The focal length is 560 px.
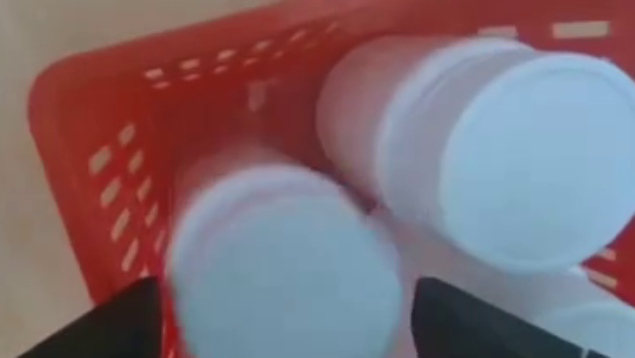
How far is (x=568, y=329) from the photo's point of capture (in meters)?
0.105

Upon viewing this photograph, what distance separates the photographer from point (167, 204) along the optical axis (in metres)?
0.140

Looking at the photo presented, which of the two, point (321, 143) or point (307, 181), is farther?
point (321, 143)

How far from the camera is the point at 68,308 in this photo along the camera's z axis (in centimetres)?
15.0

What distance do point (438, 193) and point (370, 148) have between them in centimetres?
2.3

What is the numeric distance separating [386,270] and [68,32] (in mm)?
96

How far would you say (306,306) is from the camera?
95 millimetres

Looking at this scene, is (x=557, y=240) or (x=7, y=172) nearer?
(x=557, y=240)

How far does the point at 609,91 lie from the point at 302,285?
5.8 centimetres

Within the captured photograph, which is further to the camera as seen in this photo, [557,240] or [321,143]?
[321,143]

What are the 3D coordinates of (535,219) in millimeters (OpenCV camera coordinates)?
(36, 7, 100)

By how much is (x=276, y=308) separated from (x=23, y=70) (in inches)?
3.59

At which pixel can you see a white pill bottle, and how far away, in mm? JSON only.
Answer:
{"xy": [283, 284], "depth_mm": 94}

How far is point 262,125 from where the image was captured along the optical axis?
15.0cm

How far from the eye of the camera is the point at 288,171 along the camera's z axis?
0.102 metres

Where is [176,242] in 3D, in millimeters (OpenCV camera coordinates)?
(-25, 11, 95)

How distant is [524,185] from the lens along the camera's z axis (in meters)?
0.099

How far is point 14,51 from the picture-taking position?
13.2 centimetres
